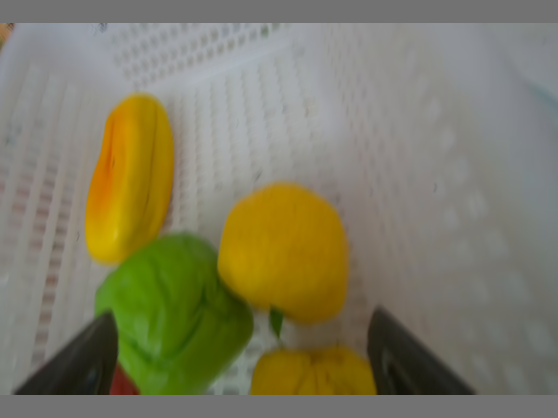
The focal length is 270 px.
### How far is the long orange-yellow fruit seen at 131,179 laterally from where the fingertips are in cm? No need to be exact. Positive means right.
-7

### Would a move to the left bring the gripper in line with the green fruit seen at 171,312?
yes

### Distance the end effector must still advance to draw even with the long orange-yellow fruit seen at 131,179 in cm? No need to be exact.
10

